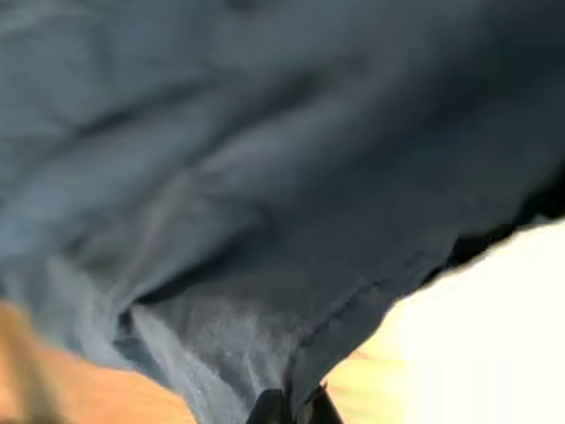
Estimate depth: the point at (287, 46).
0.246 m
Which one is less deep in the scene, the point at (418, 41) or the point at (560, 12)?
the point at (560, 12)
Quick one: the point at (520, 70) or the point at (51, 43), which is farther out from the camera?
the point at (51, 43)
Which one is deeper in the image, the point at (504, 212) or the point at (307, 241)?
the point at (307, 241)
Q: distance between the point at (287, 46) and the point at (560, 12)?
0.111 m
